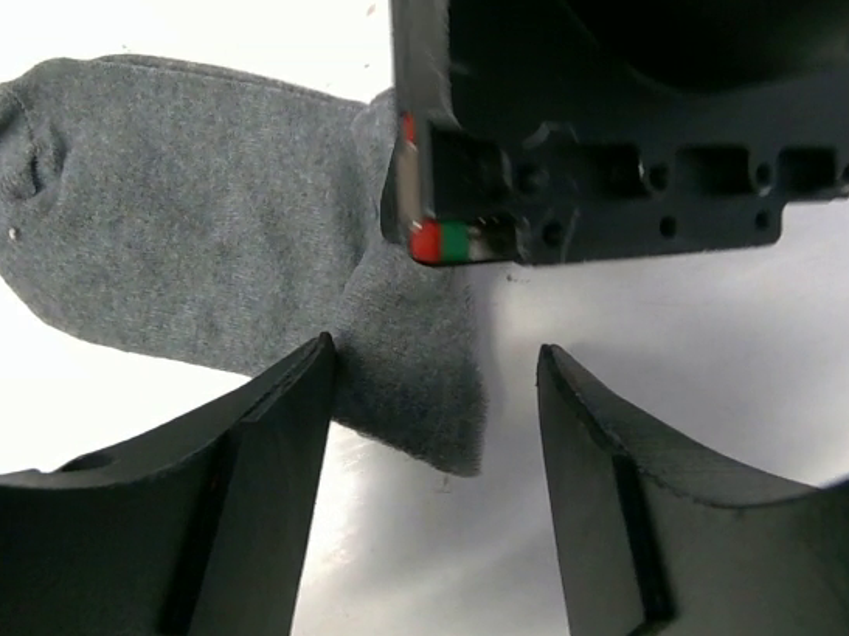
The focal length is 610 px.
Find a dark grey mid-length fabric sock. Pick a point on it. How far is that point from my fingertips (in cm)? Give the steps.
Where the fingertips would meet: pixel (436, 355), depth ≈ 14.9 cm
Dark grey mid-length fabric sock: pixel (177, 210), depth ≈ 18.2 cm
Forward = object depth − fingertip depth = 18.2 − 14.9 = 3.3 cm
Right of the fingertips ≈ -7.9 cm
Down from the fingertips ≈ -4.0 cm
Straight-line distance = √(forward² + right² + down²) = √(3.3² + (-7.9)² + (-4.0)²) = 9.4 cm
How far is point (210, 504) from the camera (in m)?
0.077
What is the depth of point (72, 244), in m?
0.178
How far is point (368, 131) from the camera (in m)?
0.184
